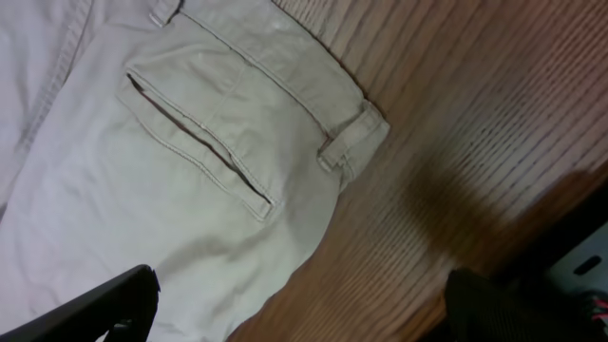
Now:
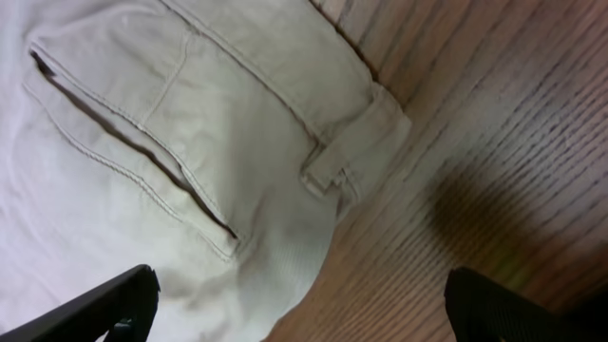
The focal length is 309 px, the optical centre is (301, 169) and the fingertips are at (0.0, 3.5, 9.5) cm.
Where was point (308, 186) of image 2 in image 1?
[322, 163]
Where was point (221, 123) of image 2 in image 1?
[262, 124]
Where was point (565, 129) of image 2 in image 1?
[491, 132]
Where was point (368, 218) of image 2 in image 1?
[360, 197]
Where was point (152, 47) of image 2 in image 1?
[217, 73]
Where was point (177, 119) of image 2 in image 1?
[230, 121]
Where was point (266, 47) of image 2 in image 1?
[296, 75]
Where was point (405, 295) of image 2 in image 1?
[388, 259]
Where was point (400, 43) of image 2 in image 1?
[381, 74]
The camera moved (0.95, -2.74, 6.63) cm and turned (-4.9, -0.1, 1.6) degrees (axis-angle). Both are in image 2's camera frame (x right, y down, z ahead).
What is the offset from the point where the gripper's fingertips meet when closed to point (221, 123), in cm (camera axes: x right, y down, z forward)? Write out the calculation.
Match in image 1: (262, 124)
Lens distortion: small
Corrected for the turn = (262, 124) rotated by (4.9, 0.1, -1.6) degrees = (260, 98)
Parallax in x = 260 - 221 = 39 px
Pixels from centre = 260 - 301 = -41 px
Depth = (focal length * move right - pixels from centre * move ahead) / parallax = (309 * 0.95 - (-41) * 6.63) / 39 = (293.55 - (-271.83)) / 39 = 565.38 / 39 = 14.5 cm
Right of the camera = (x - centre x) * depth / focal length = (221 - 301) * 14.5 / 309 = -3.8 cm
Down from the camera = (y - centre y) * depth / focal length = (123 - 169) * 14.5 / 309 = -2.2 cm
From the fingertips = (right, down, depth) - fingertips = (-3.8, -2.2, 14.5) - (0.0, 3.5, 9.5) = (-3.8, -5.7, 5.0) cm
Between the fingers? no
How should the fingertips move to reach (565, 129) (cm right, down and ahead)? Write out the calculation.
Match in image 1: (491, 132)
Lens distortion: small
Corrected for the turn = (491, 132) rotated by (4.9, 0.1, -1.6) degrees = (493, 99)
Parallax in x = 493 - 565 = -72 px
Pixels from centre = 493 - 301 = 192 px
Depth = (focal length * move right - pixels from centre * move ahead) / parallax = (309 * 0.95 - 192 * 6.63) / (-72) = (293.55 - 1272.96) / (-72) = -979.41 / (-72) = 13.6 cm
Right of the camera ≈ 11.8 cm
Down from the camera ≈ -1.8 cm
From the fingertips = (right, down, depth) - fingertips = (11.8, -1.8, 13.6) - (0.0, 3.5, 9.5) = (11.8, -5.3, 4.1) cm
Between the fingers? no
